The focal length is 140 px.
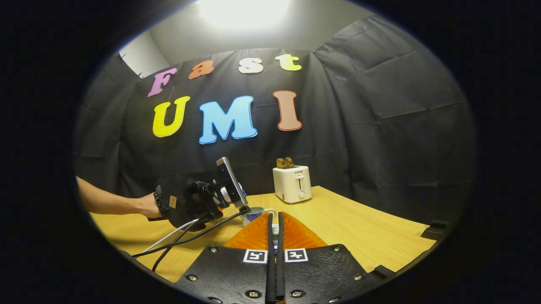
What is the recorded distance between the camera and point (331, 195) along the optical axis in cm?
53.0

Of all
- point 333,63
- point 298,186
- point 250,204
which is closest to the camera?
point 298,186

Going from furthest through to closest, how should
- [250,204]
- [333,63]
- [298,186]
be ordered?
[333,63] > [250,204] > [298,186]

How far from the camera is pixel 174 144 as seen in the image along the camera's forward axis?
703 millimetres

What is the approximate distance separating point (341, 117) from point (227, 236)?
2.764 feet

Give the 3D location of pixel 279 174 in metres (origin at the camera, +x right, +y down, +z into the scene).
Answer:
(0.035, 0.095, 0.582)

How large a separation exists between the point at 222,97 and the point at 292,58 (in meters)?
0.75

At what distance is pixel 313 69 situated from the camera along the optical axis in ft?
2.76

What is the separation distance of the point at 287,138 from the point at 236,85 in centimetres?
55.9

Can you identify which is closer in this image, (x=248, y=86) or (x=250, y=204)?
(x=250, y=204)

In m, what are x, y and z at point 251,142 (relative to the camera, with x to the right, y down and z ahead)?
(-0.118, -0.083, 0.766)

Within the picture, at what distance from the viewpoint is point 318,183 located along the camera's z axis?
0.76 meters

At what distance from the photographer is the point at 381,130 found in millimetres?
458

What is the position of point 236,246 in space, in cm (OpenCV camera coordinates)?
(-2.5, 7.3, 7.2)

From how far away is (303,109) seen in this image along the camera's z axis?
824mm

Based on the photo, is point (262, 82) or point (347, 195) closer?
point (347, 195)

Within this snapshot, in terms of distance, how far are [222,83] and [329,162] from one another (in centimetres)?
94.3

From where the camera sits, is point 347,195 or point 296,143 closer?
point 347,195

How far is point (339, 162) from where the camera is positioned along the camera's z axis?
68.8 cm

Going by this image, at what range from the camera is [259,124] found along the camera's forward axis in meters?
0.78

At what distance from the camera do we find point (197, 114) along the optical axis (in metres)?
0.74

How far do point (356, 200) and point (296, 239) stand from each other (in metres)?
0.66

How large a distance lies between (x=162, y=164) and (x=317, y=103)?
1146mm
